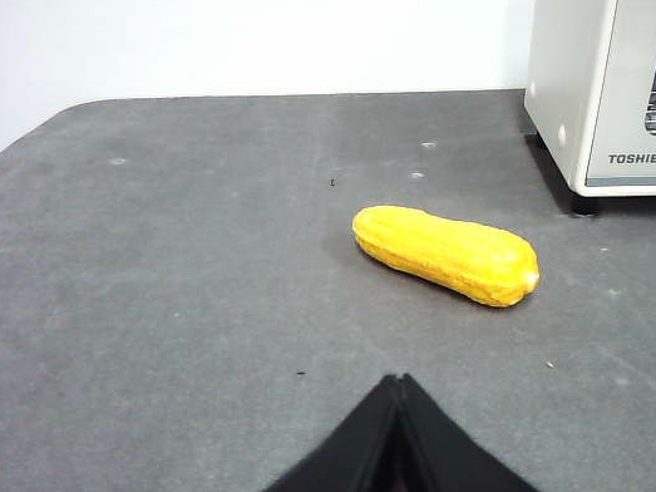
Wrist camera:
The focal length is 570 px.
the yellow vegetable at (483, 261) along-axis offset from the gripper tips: 8.1 inches
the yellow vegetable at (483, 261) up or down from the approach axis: down
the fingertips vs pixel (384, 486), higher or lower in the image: higher
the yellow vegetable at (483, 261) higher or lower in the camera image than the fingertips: higher
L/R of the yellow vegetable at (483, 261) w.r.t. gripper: right
